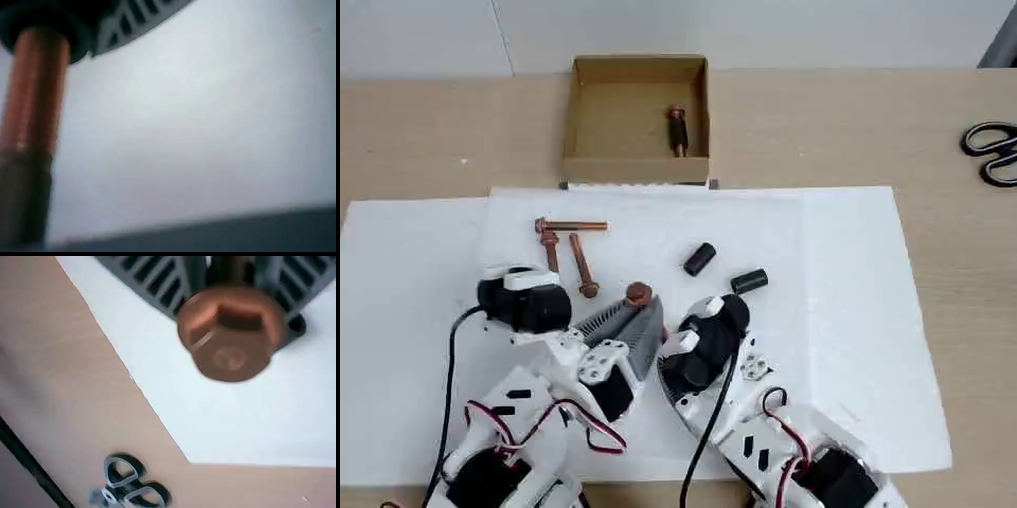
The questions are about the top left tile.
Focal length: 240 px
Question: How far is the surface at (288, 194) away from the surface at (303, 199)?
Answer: 1.4 centimetres.

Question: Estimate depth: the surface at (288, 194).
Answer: 22.0 centimetres.

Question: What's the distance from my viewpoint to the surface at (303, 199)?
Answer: 21.7 centimetres.

